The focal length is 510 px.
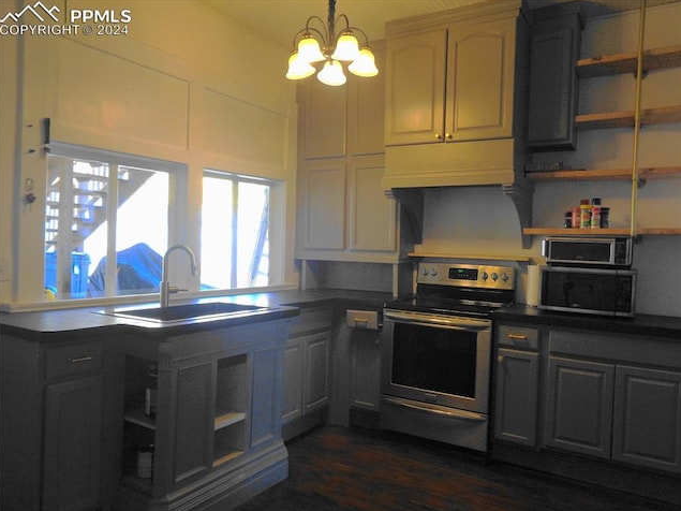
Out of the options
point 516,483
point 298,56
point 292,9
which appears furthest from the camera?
point 292,9

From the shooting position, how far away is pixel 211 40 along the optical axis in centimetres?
326

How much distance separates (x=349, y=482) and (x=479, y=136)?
2.10 metres

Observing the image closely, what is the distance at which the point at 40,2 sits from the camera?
2366mm

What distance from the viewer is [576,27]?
3.00m

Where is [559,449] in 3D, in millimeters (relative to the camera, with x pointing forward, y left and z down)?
(2733, -1181, 1045)

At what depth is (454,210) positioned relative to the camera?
3616mm

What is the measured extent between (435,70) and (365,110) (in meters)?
0.64

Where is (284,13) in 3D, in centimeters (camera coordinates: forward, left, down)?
(328, 36, -157)

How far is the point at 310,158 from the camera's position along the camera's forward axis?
391 centimetres

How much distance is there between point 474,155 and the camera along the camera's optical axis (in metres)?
3.08

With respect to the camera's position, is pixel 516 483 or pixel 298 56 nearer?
pixel 298 56

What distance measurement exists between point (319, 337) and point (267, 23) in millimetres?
2147

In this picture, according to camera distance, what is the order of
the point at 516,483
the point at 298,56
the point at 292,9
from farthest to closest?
the point at 292,9 > the point at 516,483 > the point at 298,56

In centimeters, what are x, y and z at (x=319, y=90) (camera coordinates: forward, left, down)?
(387, 16, -126)

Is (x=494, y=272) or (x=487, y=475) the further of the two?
(x=494, y=272)

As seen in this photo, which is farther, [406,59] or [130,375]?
[406,59]

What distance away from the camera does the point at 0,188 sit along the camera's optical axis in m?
2.29

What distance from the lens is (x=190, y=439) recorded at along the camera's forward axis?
7.22 ft

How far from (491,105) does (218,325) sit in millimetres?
2030

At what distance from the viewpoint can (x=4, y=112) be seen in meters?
2.29

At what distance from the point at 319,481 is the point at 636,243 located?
229 cm

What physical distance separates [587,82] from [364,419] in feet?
8.52
